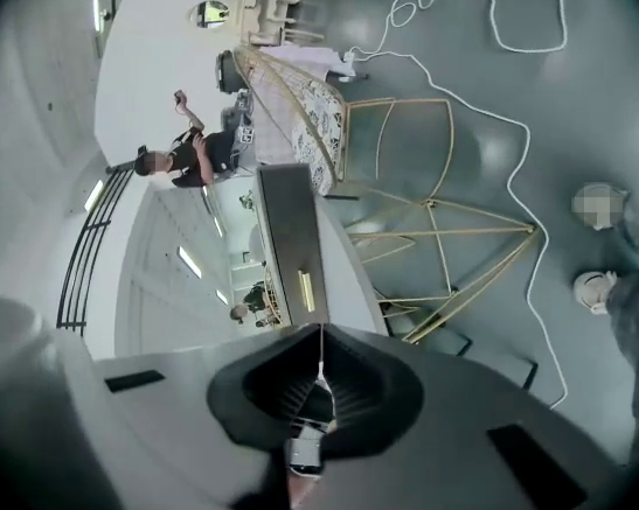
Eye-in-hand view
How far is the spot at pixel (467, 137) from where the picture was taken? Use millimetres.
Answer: 434 mm or so.
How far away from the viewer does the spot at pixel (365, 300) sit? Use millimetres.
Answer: Looks like 125 mm.
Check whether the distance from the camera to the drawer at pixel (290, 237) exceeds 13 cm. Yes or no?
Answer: yes
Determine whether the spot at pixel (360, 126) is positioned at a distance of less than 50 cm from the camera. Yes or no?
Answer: no
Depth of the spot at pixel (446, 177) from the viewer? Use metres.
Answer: Depth: 0.571 m.
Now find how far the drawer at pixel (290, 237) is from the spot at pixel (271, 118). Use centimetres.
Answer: They're about 77.7 cm apart.
